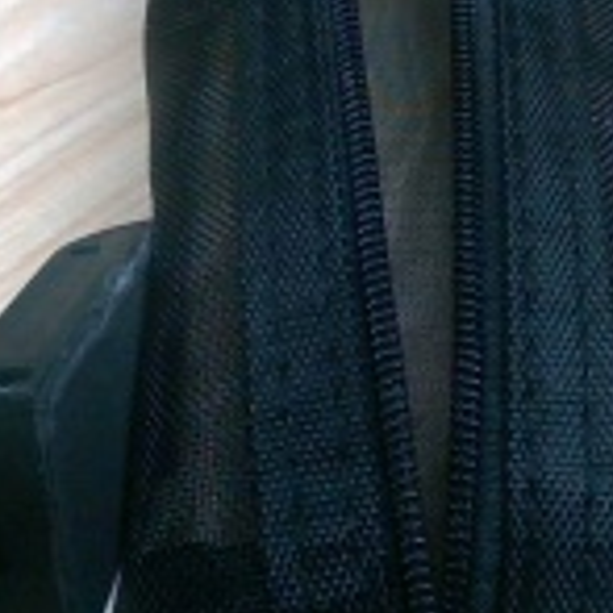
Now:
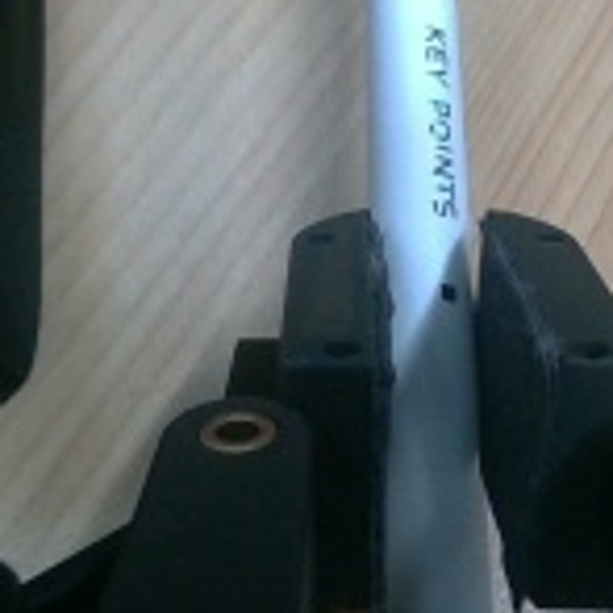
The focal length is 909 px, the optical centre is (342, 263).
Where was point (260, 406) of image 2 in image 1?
on the gripper
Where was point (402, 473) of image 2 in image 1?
out of view
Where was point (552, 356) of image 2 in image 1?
on the gripper
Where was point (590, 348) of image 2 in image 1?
on the gripper
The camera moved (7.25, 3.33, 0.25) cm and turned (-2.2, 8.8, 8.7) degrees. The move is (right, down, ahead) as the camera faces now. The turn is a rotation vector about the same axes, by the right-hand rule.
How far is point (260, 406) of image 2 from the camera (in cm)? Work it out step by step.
In image 1: it moves with the camera, so can't triangulate
Depth by eye ≈ 7.6 cm
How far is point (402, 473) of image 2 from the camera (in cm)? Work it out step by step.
In image 1: out of view, so can't triangulate
Depth by eye ≈ 9.4 cm
